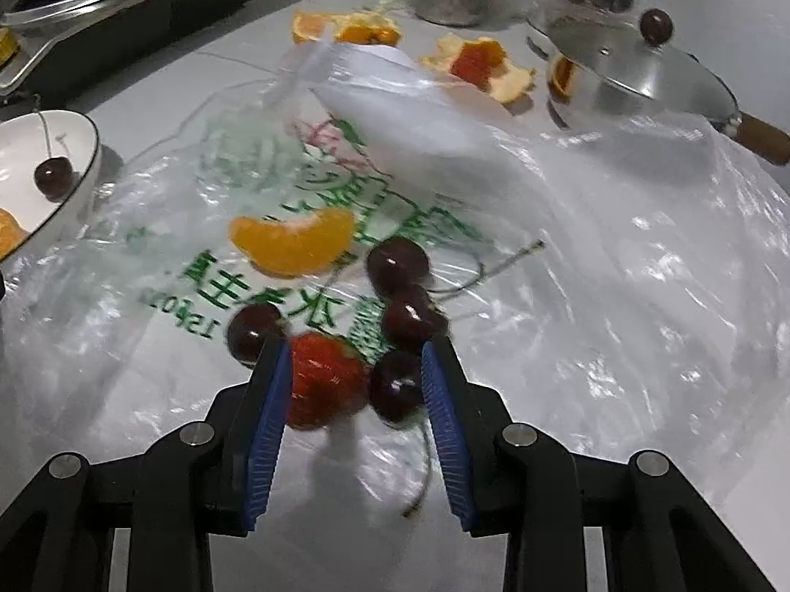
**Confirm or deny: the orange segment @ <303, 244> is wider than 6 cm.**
No.

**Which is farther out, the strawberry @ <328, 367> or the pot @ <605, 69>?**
The pot.

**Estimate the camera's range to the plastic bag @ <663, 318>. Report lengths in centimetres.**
Approximately 13.4 cm.

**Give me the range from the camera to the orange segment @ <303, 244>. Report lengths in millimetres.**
Approximately 207 mm.

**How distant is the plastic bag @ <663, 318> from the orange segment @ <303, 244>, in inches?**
Approximately 6.1 in.

